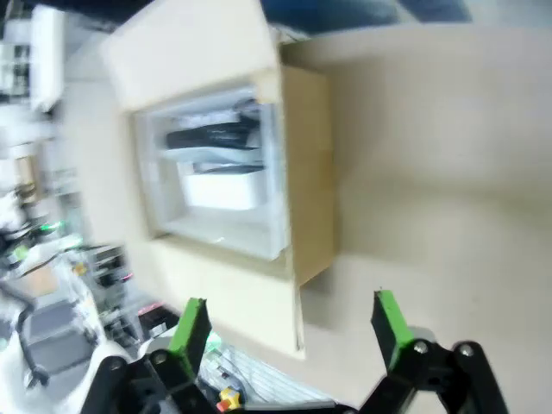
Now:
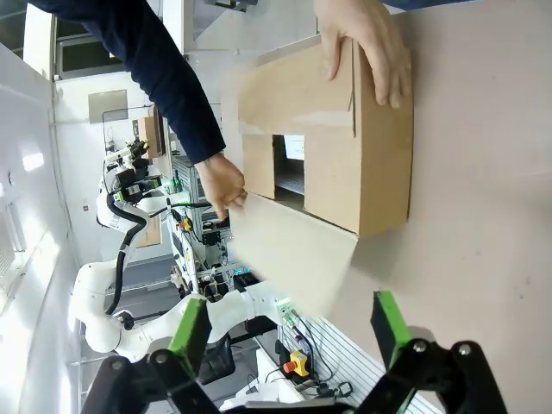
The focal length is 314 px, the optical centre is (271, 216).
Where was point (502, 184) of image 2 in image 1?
[434, 224]
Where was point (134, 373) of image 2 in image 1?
on the gripper
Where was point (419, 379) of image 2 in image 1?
on the gripper
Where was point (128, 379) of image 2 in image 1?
on the gripper
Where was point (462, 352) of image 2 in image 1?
on the gripper
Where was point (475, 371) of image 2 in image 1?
on the gripper
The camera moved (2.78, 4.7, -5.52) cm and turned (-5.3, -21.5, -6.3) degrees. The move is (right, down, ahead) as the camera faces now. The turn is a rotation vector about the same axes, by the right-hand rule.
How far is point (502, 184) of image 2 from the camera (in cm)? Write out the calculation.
Match in image 1: (434, 224)
Lens distortion: too large to triangulate
Depth by eye ≈ 29.3 cm
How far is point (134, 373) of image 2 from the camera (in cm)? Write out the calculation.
Match in image 1: it moves with the camera, so can't triangulate
Depth by eye ≈ 9.4 cm
